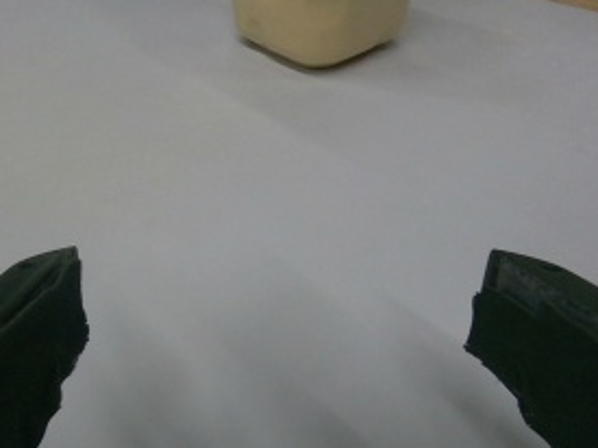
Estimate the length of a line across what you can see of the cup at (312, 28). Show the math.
True size ≈ 9.4 cm
Edge pixels: (238, 28), (401, 28)
Size in pixels = 401 − 238 = 163 px
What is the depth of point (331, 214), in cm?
18.2
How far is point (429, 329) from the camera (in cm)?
14.5
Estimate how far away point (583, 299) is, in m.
0.071
